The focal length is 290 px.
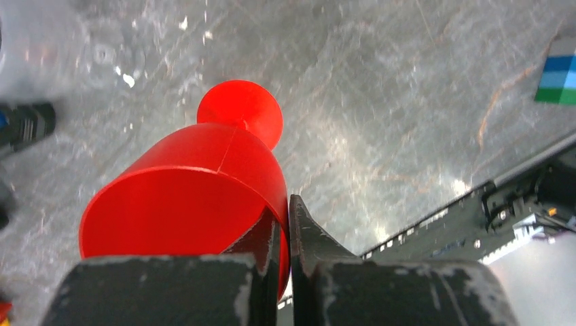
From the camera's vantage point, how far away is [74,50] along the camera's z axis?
0.916ft

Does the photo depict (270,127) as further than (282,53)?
No

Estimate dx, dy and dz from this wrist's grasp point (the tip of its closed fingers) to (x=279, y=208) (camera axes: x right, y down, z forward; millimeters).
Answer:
(-3, -1, -35)

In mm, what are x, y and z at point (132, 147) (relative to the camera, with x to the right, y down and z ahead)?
(-172, -18, 313)

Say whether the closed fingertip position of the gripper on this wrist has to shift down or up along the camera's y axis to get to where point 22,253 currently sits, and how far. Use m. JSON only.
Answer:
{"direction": "down", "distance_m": 0.081}

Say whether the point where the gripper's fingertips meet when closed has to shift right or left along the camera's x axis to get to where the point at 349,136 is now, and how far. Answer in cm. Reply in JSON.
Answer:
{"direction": "right", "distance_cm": 7.1}

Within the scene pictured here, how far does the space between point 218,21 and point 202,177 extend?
205 mm

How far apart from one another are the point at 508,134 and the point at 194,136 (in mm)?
433

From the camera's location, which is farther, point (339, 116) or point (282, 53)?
point (339, 116)

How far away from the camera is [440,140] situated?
38.0 centimetres

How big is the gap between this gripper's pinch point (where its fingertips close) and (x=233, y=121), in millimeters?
118

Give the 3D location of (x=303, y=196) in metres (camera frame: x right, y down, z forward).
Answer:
(0.013, 0.041, 0.365)

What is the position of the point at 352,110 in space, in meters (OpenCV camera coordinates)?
(0.070, -0.063, 0.347)

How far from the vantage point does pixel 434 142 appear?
0.38 meters

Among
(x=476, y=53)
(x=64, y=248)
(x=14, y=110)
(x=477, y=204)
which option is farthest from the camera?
(x=477, y=204)

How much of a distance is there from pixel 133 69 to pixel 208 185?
20.4cm

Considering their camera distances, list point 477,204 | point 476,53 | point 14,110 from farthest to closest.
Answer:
point 477,204, point 476,53, point 14,110

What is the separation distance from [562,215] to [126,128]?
0.60 meters

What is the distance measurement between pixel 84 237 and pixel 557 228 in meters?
0.60

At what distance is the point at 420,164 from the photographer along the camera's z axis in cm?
38.4

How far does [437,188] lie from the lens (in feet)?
1.31

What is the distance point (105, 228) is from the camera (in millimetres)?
123

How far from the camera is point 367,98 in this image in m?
0.35

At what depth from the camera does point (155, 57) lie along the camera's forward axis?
294 mm

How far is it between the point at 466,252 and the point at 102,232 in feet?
1.56

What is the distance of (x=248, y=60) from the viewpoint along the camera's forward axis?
1.018ft
